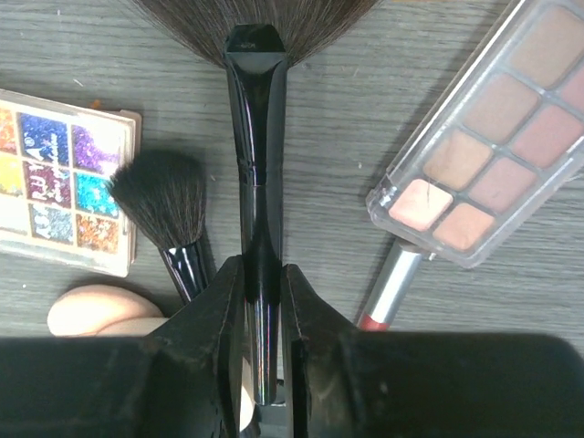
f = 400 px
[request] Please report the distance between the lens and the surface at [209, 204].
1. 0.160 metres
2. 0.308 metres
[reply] 1
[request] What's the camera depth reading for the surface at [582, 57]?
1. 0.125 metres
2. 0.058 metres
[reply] 1
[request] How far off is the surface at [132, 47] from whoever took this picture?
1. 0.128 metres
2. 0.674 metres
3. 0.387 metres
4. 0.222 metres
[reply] 1
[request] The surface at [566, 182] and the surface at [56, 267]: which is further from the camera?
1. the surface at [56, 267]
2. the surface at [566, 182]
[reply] 1
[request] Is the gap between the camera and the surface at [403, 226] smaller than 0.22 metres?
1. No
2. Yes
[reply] 2
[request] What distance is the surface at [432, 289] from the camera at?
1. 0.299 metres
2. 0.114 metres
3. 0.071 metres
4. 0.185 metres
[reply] 4
